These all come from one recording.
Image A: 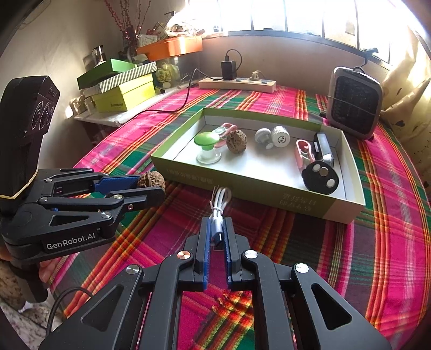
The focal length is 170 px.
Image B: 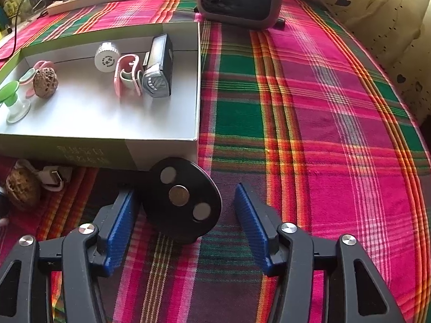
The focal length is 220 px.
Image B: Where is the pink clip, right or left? left
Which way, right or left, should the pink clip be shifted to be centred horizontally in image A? left
